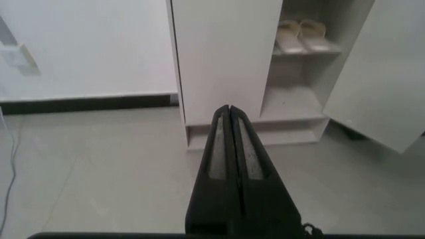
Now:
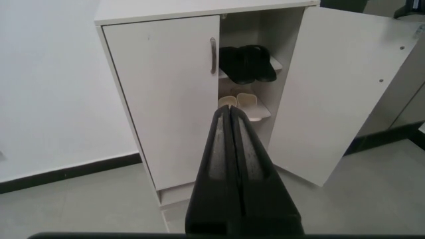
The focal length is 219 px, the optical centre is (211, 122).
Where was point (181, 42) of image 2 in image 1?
out of view
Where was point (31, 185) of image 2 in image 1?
[60, 111]
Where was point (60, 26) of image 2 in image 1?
out of view
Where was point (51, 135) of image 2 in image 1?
[83, 52]
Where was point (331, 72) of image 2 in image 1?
out of view
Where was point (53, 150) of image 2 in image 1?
[84, 72]
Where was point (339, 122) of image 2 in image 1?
out of view
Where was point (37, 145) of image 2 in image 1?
[69, 63]
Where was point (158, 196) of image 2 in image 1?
[187, 134]
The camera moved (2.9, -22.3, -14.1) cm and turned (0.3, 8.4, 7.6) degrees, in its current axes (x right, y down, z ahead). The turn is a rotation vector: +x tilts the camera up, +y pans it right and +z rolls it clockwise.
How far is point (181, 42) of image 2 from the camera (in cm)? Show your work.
Same point in image 1: out of view, so can't triangulate
Depth ~ 45.8 cm
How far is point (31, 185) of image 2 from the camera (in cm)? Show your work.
Same point in image 1: (60, 111)
Lens distortion: small
Without the rotation = (60, 111) rotated by (-0.3, -8.4, -7.6) degrees = (7, 136)
Parallax in y = 136 - 185 = -49 px
Pixels from centre = 136 - 122 = 14 px
Depth = (focal length * move down - pixels from centre * move ahead) / parallax = (219 * (-22.3) - 14 * (-14.1)) / (-49) = (-4883.7 - (-197.4)) / (-49) = -4686.3 / (-49) = 95.6 cm
